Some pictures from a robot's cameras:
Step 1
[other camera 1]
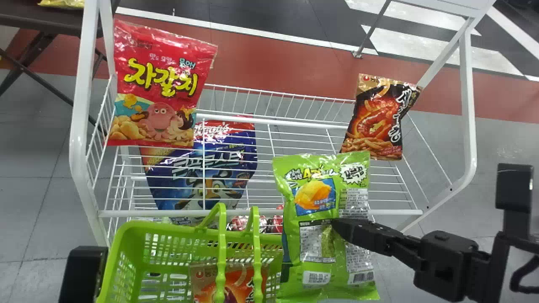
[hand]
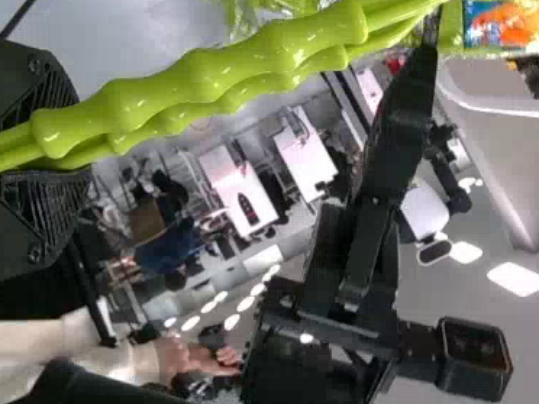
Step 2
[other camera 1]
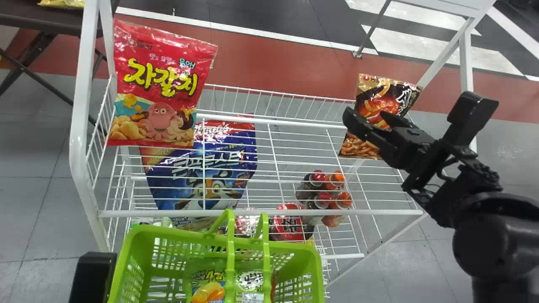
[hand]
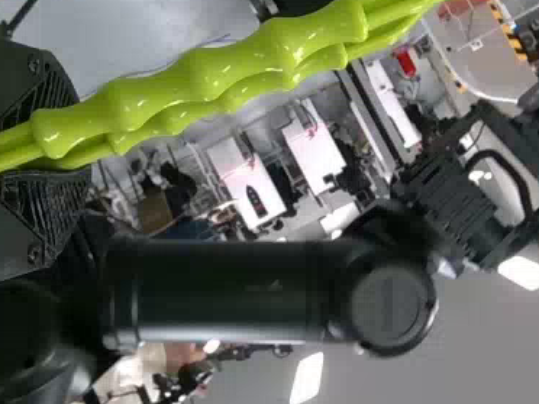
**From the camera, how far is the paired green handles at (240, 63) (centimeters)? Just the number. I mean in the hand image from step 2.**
14.4

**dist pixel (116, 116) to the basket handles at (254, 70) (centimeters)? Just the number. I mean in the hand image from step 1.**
3.8

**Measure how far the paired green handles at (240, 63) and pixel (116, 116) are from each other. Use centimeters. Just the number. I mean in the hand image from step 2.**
3.5

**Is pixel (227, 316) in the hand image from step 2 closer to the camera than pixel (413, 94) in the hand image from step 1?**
no

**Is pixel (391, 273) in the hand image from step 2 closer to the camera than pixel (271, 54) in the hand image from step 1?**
no

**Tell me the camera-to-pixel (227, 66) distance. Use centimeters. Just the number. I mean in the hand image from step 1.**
14.4

